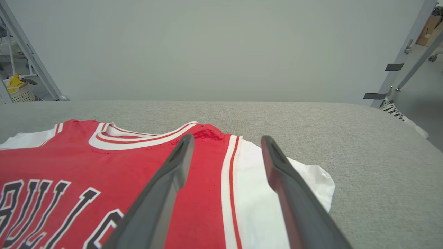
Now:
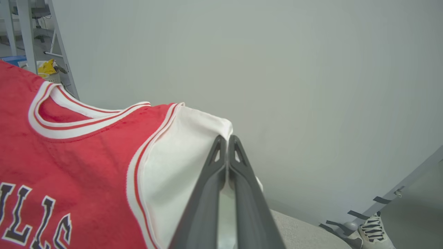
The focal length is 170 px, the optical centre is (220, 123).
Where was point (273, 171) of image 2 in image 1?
[279, 78]
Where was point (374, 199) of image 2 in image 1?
[386, 69]
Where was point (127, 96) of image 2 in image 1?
[103, 53]
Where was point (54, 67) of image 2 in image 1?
[22, 80]
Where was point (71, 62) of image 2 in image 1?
[32, 40]
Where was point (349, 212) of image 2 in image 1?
[364, 96]
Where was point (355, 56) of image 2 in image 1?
out of view
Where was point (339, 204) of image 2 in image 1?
[353, 90]
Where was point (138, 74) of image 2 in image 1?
[106, 18]
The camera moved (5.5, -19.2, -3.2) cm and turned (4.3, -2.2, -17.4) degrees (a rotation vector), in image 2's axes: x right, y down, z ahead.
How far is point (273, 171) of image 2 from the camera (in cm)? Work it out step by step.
Match in image 1: (279, 78)
Lens distortion: small
Without the rotation = (279, 78) rotated by (-4.3, 2.2, 17.4) degrees = (294, 111)
Parallax in y = 111 − 171 = -60 px
Pixels from centre = 111 − 123 = -12 px
Depth = (focal length × move down − pixels from centre × move ahead) ÷ parallax = (170 × (-19.2) − (-12) × (-3.2)) ÷ (-60) = (-3264 − 38.4) ÷ (-60) = -3302.4 ÷ (-60) = 55.0 cm
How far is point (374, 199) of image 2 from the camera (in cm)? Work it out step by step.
Match in image 1: (386, 69)
Lens distortion: too large to triangulate
Estimated depth ≈ 47.7 cm
